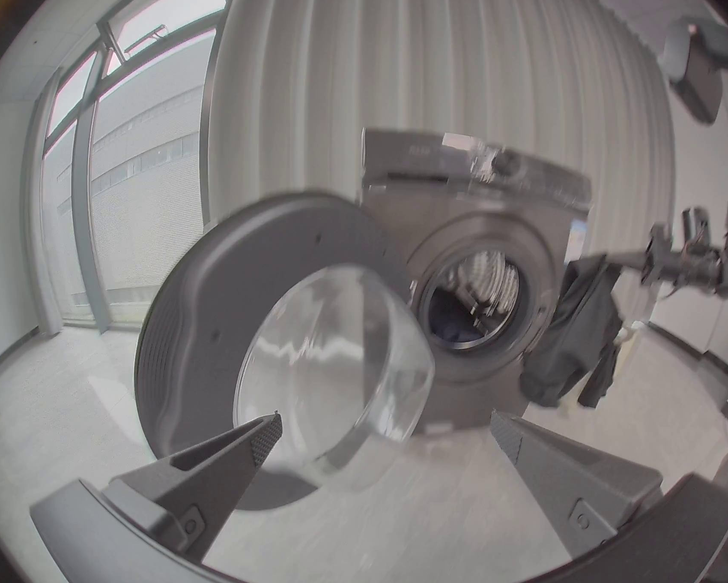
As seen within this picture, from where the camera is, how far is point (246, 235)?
157mm

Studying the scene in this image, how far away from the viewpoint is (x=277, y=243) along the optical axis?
0.184m

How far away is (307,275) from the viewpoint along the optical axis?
220mm

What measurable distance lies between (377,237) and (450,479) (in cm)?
68.9

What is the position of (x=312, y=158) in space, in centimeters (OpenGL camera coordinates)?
(-21.3, 53.8, -82.6)

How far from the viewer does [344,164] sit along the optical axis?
0.836m

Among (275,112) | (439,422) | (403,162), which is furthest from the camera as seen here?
(275,112)

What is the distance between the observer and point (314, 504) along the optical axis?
1.438 ft

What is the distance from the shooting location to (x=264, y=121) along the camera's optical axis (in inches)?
30.01

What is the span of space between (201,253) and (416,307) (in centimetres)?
43.5

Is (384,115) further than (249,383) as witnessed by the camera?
Yes

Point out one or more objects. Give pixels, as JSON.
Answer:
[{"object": "tall window", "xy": [133, 190]}]

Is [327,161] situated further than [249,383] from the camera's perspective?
Yes

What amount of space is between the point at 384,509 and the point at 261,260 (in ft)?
2.155

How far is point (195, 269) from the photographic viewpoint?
12.9cm

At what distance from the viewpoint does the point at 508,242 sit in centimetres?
44.3

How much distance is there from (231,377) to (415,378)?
27.1cm

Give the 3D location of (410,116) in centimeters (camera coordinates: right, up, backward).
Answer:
(17.4, 71.7, -76.4)
